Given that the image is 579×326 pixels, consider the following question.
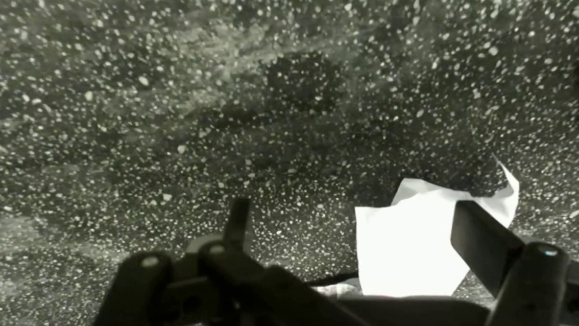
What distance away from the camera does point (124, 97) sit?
0.560ft

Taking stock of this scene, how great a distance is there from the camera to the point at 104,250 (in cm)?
24.2

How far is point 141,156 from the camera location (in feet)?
0.633

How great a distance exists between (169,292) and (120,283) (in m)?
0.012

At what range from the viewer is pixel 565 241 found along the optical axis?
253mm

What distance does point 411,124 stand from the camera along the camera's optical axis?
187 millimetres

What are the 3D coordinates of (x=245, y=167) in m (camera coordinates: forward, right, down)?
(0.201, -0.024, 0.003)

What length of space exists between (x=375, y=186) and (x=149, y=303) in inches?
5.97

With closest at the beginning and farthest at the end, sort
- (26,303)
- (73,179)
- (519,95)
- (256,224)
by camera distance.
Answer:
(519,95)
(73,179)
(256,224)
(26,303)

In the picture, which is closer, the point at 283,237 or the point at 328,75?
the point at 328,75

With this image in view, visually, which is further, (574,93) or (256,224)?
(256,224)

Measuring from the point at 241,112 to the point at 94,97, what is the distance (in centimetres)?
6.7

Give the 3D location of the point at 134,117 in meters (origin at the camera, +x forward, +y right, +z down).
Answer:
(0.178, -0.074, -0.022)

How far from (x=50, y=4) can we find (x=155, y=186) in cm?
10.0

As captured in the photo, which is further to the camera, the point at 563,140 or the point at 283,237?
the point at 283,237

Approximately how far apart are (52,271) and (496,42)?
0.295 m

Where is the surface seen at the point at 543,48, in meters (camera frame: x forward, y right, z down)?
(0.164, 0.109, -0.050)

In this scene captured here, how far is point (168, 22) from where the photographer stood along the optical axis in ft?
0.491

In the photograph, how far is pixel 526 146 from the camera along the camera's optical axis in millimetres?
199

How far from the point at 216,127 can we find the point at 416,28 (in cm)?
10.0

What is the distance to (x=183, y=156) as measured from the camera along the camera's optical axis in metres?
0.194

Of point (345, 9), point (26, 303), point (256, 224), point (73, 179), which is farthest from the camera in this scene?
point (26, 303)

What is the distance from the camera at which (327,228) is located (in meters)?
0.236
